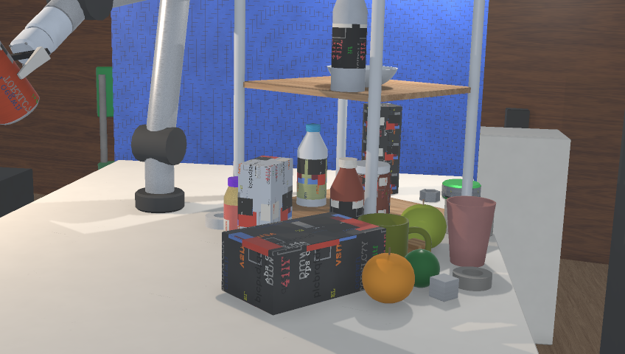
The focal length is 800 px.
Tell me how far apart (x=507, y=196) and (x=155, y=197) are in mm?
1428

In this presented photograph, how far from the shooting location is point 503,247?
266.1cm

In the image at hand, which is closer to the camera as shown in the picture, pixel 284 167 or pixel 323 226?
pixel 323 226

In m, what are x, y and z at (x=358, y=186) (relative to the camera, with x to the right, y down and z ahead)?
(0.075, 0.016, 1.291)

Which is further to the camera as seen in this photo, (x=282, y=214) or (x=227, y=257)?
(x=282, y=214)

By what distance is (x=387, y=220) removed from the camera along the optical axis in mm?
1266

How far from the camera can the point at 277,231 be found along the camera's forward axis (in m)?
1.132

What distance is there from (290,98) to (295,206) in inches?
19.26

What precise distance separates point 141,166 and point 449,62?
819 mm

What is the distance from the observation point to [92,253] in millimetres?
1301

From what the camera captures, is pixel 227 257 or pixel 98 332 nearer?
pixel 98 332

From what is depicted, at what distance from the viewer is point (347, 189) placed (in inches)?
50.49

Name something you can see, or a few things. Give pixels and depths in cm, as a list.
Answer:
- bottle (312, 169): 159.2 cm
- box (264, 191): 127.1 cm
- nut (430, 195): 172.0 cm

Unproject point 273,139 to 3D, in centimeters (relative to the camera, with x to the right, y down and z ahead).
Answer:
(-10.1, -9.6, 205.2)

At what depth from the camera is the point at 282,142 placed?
205.0 cm

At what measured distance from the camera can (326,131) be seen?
2031mm

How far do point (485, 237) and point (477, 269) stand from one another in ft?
0.264

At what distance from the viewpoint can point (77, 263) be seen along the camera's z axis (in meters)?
1.246
